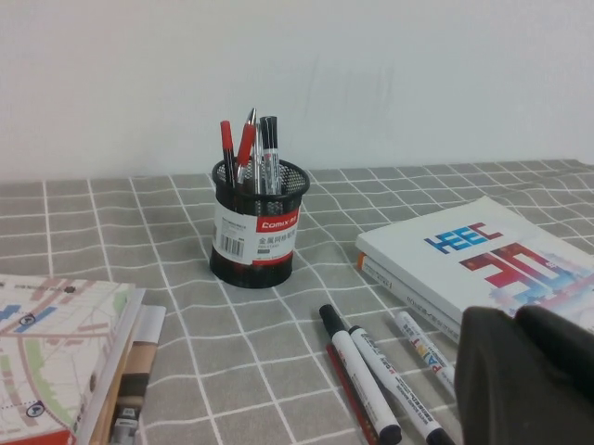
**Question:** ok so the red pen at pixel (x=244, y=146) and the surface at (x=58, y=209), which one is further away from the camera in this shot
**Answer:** surface at (x=58, y=209)

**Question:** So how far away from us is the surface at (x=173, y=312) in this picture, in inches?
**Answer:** 19.2

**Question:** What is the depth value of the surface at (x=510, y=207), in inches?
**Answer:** 30.5

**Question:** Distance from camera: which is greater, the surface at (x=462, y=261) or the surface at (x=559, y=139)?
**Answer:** surface at (x=559, y=139)

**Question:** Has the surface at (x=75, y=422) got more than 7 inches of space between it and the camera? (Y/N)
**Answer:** Y

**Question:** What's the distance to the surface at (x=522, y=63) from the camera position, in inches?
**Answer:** 33.2

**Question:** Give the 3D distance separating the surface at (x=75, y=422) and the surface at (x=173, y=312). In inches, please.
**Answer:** 6.3

